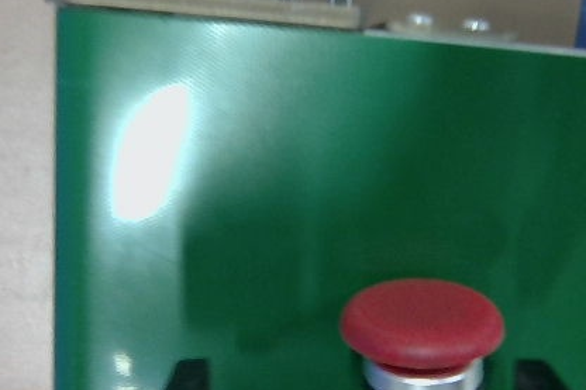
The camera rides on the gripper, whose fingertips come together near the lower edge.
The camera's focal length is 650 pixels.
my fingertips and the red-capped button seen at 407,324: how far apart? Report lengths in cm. about 1.8 centimetres
